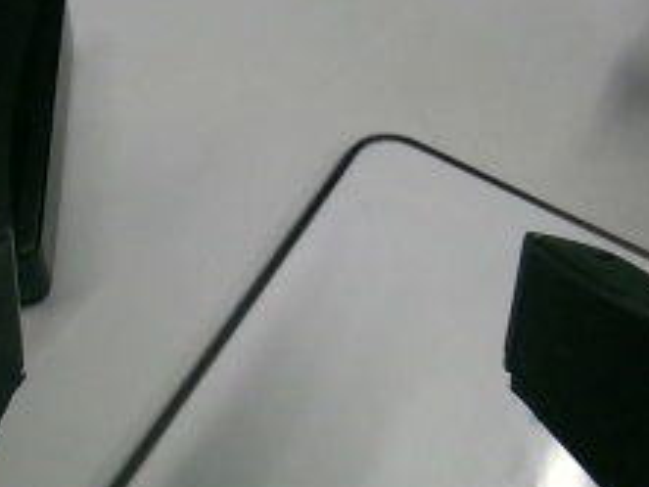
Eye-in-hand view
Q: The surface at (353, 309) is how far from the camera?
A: 19.9 centimetres
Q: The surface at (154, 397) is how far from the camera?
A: 16.9 centimetres
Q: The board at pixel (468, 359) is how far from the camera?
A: 19.8 centimetres
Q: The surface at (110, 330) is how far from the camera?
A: 17.8 centimetres
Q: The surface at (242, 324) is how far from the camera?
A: 18.7 centimetres
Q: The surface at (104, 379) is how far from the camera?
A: 16.9 centimetres
